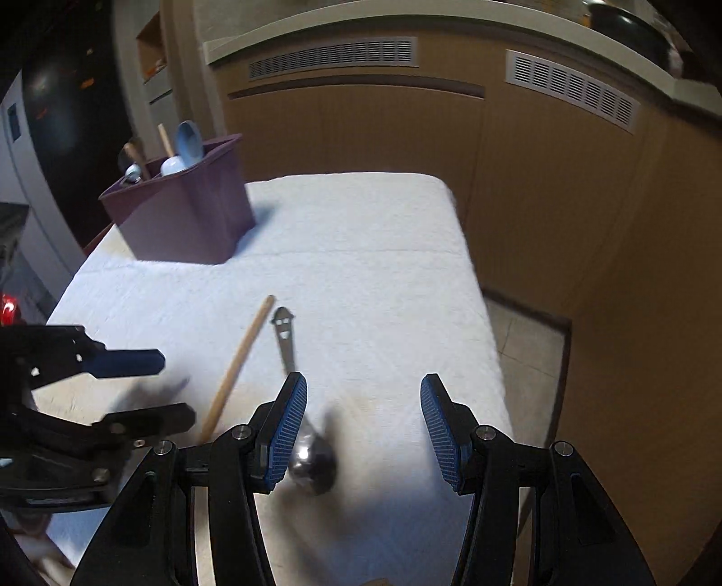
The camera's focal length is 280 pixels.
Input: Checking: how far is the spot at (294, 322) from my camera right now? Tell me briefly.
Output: The camera sees the spot at (294, 322) at a depth of 20.3 centimetres.
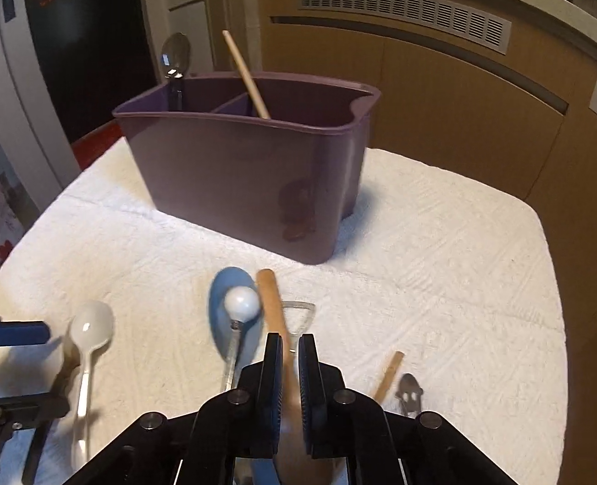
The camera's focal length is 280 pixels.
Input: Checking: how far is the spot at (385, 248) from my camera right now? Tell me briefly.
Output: The camera sees the spot at (385, 248) at a depth of 21.3 centimetres.
